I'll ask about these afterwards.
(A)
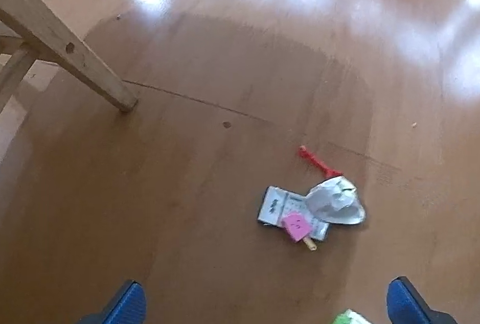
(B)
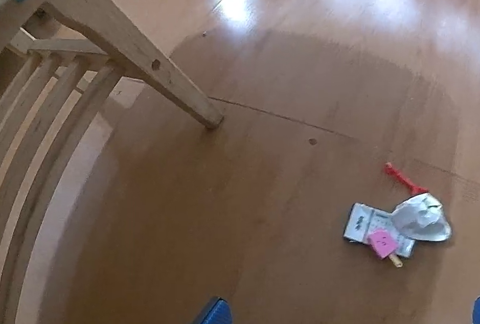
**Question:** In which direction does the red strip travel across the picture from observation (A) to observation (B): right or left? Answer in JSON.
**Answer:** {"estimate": "right"}

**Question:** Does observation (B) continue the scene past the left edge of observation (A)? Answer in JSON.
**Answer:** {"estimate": "yes"}

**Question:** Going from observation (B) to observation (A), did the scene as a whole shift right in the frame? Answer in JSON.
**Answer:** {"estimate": "no"}

